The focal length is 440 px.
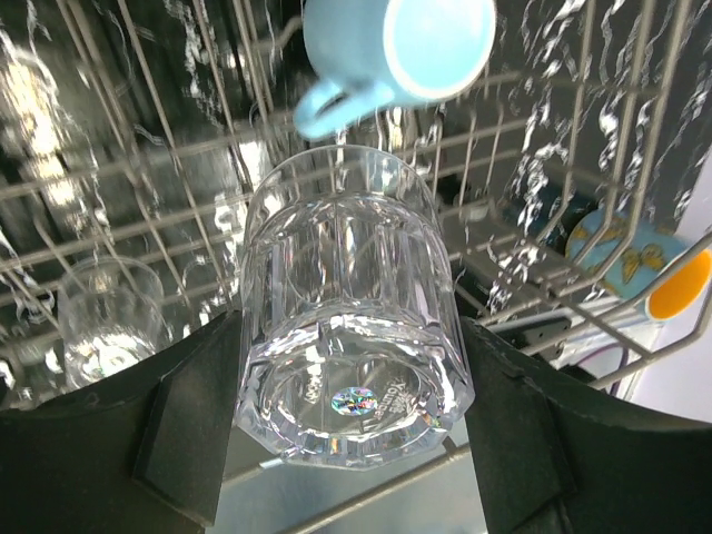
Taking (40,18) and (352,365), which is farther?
(40,18)

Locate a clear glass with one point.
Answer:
[350, 313]

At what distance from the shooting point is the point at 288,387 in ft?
0.38

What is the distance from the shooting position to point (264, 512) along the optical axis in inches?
21.33

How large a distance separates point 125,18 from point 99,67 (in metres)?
0.04

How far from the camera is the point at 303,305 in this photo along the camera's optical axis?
110 mm

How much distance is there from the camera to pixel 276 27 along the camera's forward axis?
0.977 feet

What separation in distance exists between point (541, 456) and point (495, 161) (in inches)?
14.84

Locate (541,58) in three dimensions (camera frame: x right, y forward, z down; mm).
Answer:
(163, 382, -189)

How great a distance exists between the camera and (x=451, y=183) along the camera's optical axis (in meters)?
0.41

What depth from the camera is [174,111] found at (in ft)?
0.99

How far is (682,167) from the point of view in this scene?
51.6 centimetres

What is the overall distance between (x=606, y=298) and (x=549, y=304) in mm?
127

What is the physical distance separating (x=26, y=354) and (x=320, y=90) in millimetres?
314

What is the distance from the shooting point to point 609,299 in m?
0.59

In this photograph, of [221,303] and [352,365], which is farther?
[221,303]

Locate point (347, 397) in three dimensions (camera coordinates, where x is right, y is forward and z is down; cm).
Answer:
(-0.3, 11.8, 3.4)

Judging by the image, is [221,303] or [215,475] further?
[221,303]
